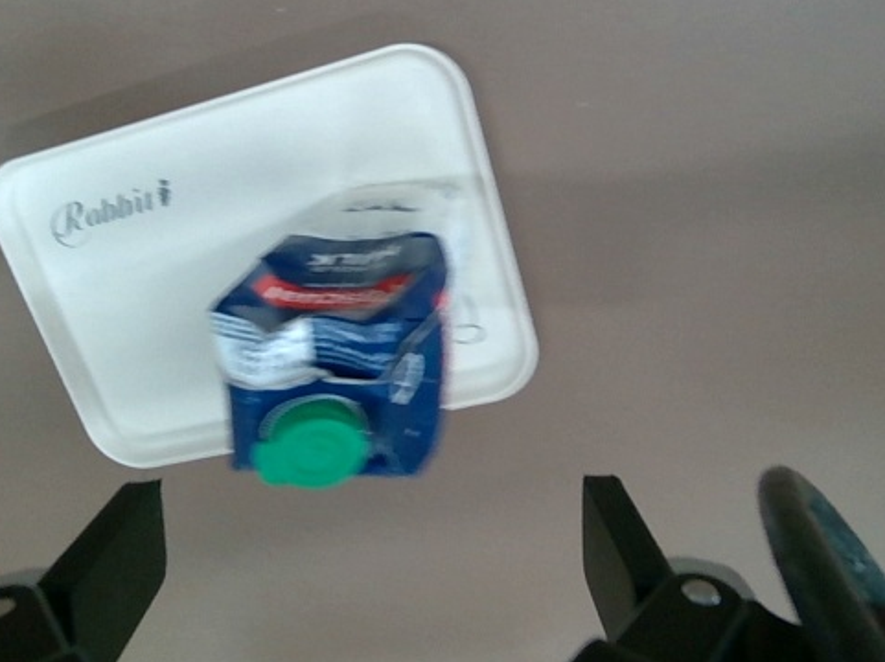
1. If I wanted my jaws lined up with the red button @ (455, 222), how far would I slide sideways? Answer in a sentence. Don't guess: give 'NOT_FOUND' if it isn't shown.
NOT_FOUND
